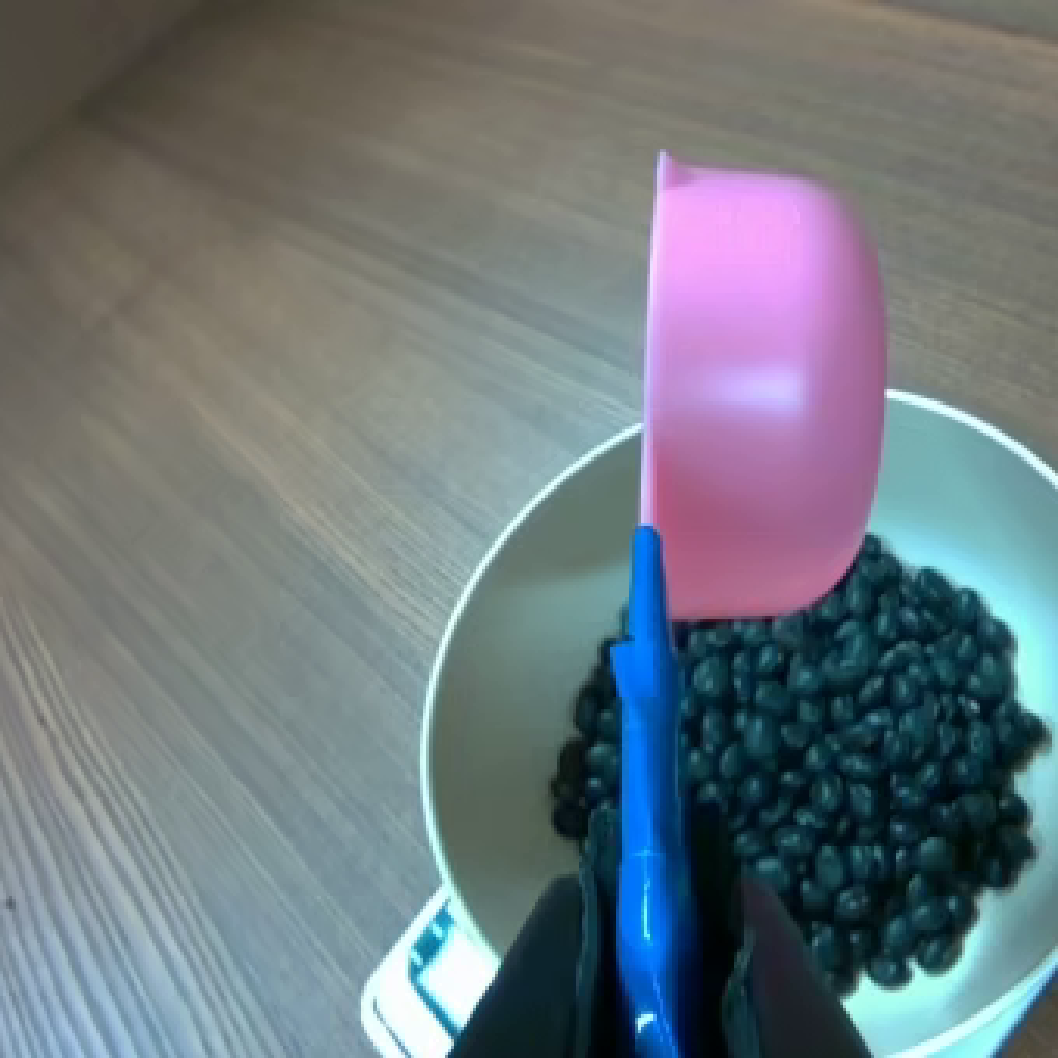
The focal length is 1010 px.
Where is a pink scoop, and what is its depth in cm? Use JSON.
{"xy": [763, 337], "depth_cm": 13.6}
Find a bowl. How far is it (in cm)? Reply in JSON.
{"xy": [978, 514], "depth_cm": 25.6}
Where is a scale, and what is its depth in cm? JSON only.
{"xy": [434, 975], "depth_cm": 30.8}
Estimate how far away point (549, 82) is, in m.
0.558
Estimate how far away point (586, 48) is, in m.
0.561
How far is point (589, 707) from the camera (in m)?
0.290
